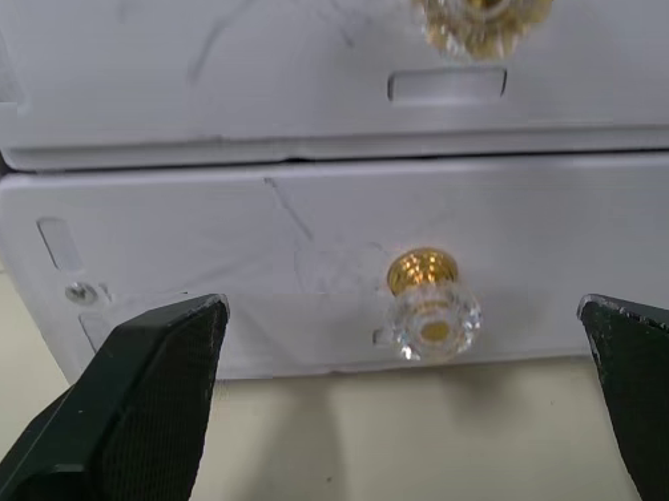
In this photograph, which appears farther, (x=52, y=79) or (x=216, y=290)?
(x=216, y=290)

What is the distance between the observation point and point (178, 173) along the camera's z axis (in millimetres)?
93

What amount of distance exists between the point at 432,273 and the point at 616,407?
4.0 cm

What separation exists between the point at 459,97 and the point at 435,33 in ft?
0.039

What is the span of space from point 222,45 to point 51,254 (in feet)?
0.172

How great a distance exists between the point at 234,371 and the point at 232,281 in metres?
0.028

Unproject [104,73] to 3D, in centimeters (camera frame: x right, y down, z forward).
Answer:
(-3.6, -2.8, 8.4)

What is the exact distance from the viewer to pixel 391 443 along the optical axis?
0.381 ft

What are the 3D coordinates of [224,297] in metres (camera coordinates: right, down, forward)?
(-0.022, 0.009, 0.108)

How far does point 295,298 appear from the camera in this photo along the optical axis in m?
0.110

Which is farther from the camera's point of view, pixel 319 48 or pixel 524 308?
pixel 524 308

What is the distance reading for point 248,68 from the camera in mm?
84

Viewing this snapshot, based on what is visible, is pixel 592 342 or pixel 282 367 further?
pixel 282 367

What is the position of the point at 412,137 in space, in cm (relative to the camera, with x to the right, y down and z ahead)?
(1.4, -2.0, 9.2)

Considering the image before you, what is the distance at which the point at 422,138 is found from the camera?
9.2cm

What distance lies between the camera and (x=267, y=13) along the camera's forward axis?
8.1 centimetres

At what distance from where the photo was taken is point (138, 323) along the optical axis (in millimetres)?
78

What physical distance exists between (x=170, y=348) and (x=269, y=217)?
3.4 centimetres

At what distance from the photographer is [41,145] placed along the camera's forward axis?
0.089 meters

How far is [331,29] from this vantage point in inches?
3.22

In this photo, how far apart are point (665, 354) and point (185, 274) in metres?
0.085
